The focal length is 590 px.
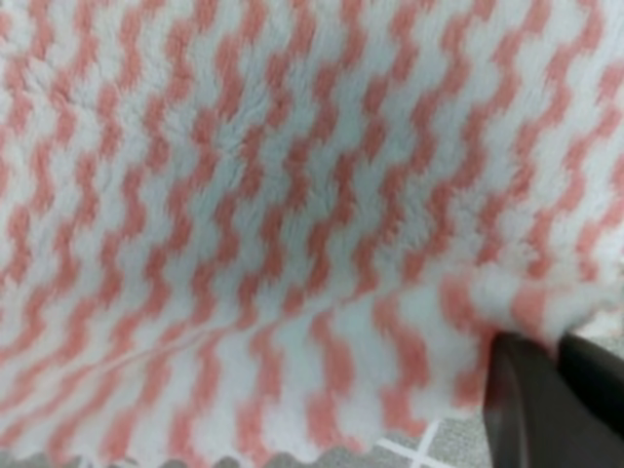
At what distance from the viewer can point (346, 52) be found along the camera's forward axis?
6.13 inches

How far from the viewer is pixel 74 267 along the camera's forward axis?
167 mm

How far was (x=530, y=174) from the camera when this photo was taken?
15.5 cm

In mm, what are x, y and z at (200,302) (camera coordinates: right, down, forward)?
(-28, 14, 166)

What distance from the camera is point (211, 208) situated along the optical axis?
16.3 cm

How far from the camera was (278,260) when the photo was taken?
0.535 ft

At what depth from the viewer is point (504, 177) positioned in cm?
15.5

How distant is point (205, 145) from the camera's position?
0.528ft

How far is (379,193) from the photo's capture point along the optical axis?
15.9 cm

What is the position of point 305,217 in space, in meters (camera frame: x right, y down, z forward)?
(0.001, -0.009, 0.162)

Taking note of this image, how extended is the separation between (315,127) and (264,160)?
16mm

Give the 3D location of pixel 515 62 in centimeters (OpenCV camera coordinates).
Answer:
(5.5, -4.8, 15.3)

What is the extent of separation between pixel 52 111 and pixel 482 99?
11.5 cm

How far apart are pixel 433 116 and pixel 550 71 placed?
0.03 meters

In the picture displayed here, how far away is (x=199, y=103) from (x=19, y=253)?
0.07 m

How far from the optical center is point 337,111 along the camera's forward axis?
0.16 metres

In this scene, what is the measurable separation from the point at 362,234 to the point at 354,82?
1.58 inches

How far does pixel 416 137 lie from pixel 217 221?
5.8 centimetres
